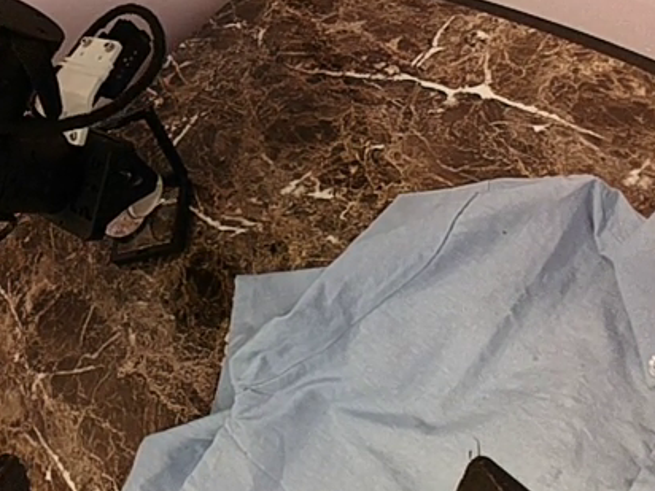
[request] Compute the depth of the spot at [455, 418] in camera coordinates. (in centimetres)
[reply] Maybe 27.4 cm.
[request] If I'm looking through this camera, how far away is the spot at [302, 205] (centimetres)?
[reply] Looks like 40.4 cm.
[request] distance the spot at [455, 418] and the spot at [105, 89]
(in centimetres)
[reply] They're about 28.3 cm apart.
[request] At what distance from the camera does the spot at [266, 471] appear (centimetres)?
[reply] I'd estimate 28.9 cm.
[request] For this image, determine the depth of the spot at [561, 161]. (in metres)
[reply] 0.348 m or so.
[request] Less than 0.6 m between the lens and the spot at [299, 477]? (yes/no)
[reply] Yes.
